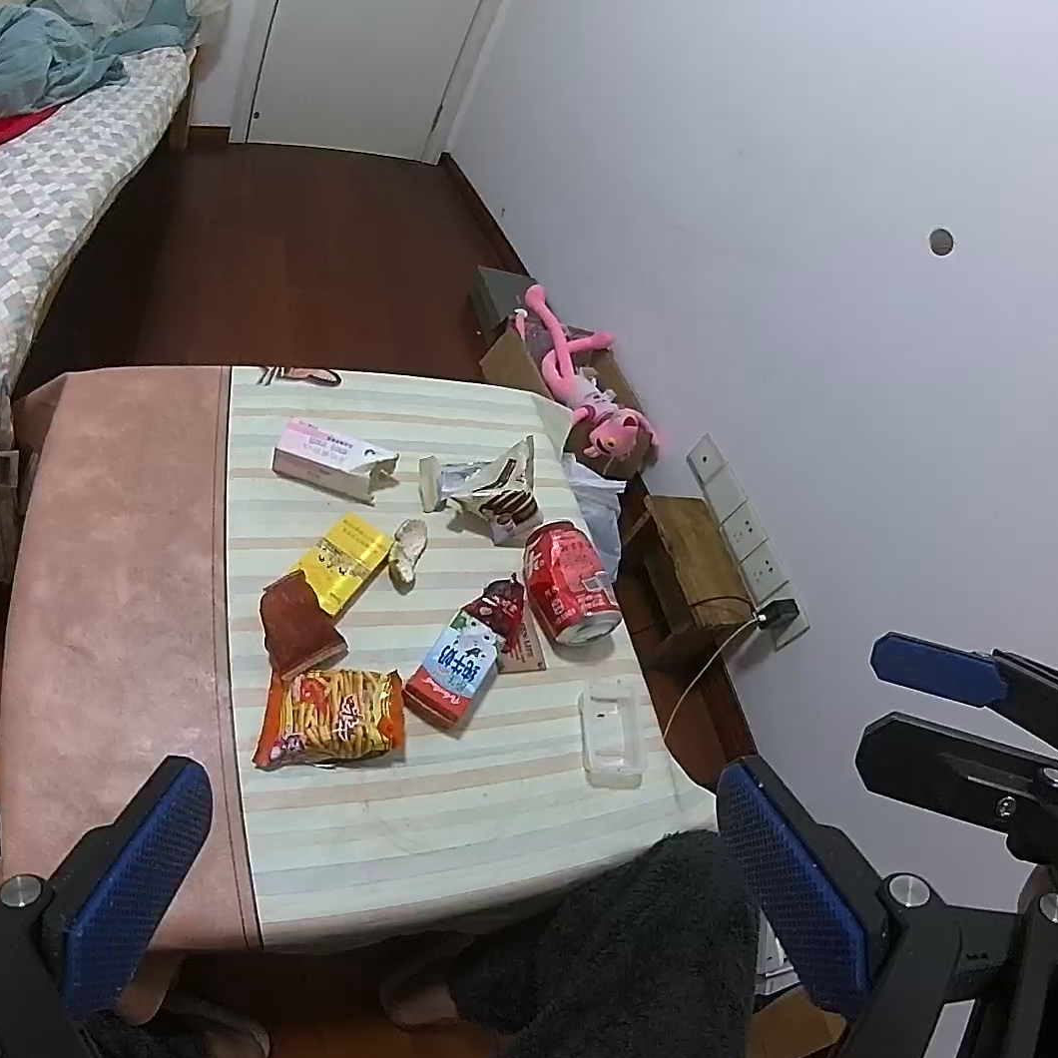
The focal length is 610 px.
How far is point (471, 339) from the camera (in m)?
1.574
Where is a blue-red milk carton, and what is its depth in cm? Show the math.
Position in the image: (455, 669)
Edges: (423, 718), (489, 629)
Span in pixels = √((489 - 423)² + (718 - 629)²) = 111 px
True span ≈ 9.3 cm
Depth = focal length · true span / span in pixels = 610 · 9.3 / 111 = 51.1 cm
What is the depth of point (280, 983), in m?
0.671
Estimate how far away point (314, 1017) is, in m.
0.660
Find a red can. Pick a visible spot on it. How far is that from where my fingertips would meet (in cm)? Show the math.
Where the fingertips would meet: at (460, 741), depth ≈ 13.1 cm
Red can: at (568, 581), depth ≈ 54.7 cm
Ahead = object depth - fingertip depth = 54.7 - 13.1 = 41.6 cm
Right of the fingertips ≈ 9.6 cm
Down from the fingertips ≈ -3.5 cm
Straight-line distance = √(ahead² + right² + down²) = √(41.6² + 9.6² + (-3.5)²) = 42.8 cm
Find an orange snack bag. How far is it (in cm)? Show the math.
Position in the image: (330, 716)
Edges: (262, 722), (404, 710)
Span in pixels = √((404 - 262)² + (722 - 710)²) = 143 px
True span ≈ 10.9 cm
Depth = focal length · true span / span in pixels = 610 · 10.9 / 143 = 46.5 cm
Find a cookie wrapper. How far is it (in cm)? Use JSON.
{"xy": [488, 494], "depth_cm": 58.1}
